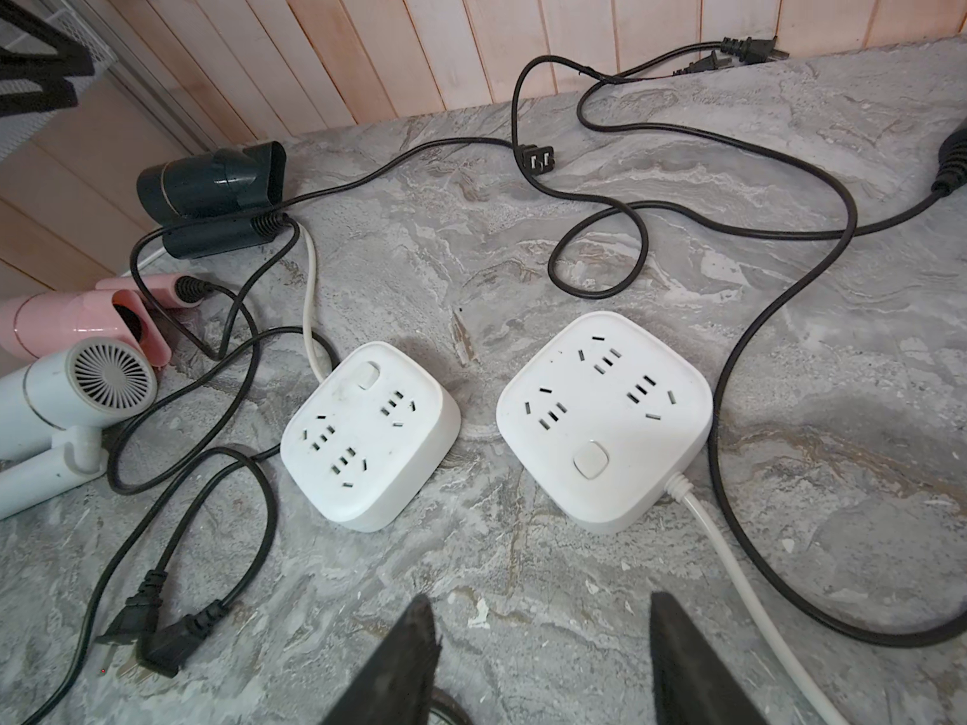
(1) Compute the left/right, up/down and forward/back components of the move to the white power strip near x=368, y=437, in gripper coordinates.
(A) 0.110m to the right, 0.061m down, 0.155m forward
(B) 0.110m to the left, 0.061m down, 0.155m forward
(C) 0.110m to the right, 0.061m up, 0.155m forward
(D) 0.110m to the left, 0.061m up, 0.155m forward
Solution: (B) 0.110m to the left, 0.061m down, 0.155m forward
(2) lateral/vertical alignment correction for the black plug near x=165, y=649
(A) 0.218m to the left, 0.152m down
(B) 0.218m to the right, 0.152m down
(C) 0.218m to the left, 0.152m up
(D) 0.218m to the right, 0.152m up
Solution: (A) 0.218m to the left, 0.152m down
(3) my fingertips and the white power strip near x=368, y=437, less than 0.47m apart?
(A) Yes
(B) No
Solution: (A) Yes
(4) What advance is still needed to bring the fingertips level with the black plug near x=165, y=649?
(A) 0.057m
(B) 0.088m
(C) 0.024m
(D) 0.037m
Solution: (B) 0.088m
